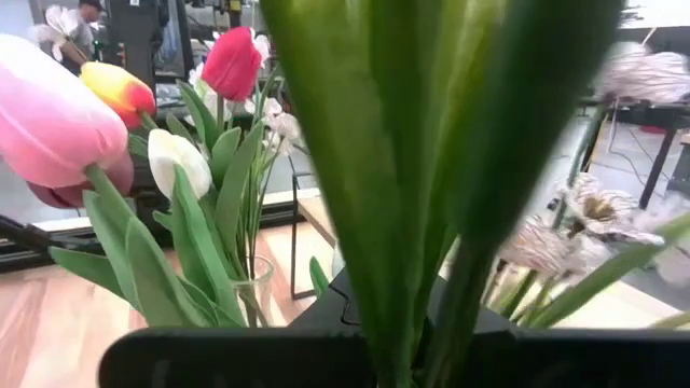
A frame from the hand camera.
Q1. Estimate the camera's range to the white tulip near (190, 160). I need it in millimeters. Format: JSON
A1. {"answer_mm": 207}

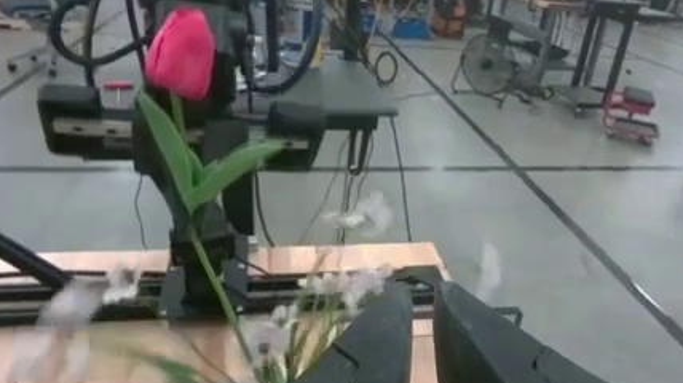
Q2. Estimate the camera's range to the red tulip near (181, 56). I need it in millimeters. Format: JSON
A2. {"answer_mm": 287}

